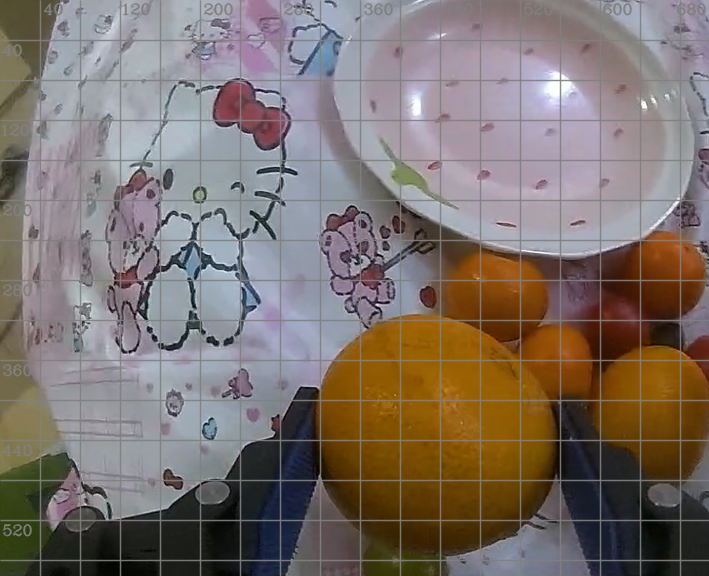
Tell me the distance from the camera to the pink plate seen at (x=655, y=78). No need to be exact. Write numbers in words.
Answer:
Twenty-two centimetres
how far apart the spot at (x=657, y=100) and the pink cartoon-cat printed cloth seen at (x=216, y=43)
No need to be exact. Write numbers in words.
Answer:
Twenty-six centimetres
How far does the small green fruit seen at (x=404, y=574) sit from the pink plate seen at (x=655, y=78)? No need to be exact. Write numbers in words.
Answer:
Twenty-nine centimetres
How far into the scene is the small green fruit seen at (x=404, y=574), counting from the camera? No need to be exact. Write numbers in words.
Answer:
Fifteen centimetres
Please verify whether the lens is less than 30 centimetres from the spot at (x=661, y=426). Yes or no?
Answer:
Yes
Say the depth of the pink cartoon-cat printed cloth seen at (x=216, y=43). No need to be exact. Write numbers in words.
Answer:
Twenty-three centimetres
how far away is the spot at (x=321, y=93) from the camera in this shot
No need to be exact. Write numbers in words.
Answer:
Twenty-four centimetres
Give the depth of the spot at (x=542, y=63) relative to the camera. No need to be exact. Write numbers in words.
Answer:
Twenty-six centimetres
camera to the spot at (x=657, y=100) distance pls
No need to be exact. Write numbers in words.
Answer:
Twenty-two centimetres
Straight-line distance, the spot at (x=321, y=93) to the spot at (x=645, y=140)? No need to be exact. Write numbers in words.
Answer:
Eighteen centimetres
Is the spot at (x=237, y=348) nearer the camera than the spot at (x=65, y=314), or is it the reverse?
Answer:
The spot at (x=237, y=348)
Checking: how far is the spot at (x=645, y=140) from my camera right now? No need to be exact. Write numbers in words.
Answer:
Twenty-two centimetres
